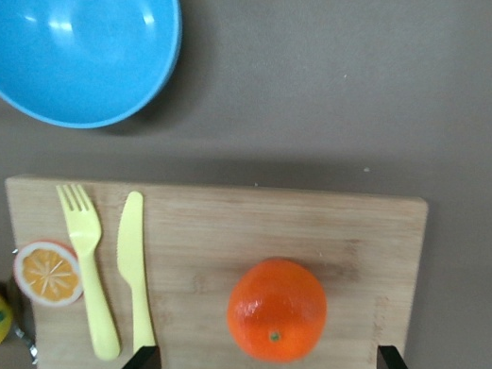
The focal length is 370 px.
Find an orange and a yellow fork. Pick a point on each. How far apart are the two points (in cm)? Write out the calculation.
Orange: pixel (278, 310), depth ≈ 25.0 cm
Yellow fork: pixel (82, 259), depth ≈ 28.9 cm
Difference across the image ≈ 16.0 cm
Depth difference = 28.9 - 25.0 = 3.9 cm
Straight-line distance = sqrt(difference across the image^2 + depth difference^2) = sqrt(16.0^2 + 3.9^2) = 16.5 cm
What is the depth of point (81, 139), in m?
0.283
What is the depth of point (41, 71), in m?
0.243
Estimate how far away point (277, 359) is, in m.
0.261
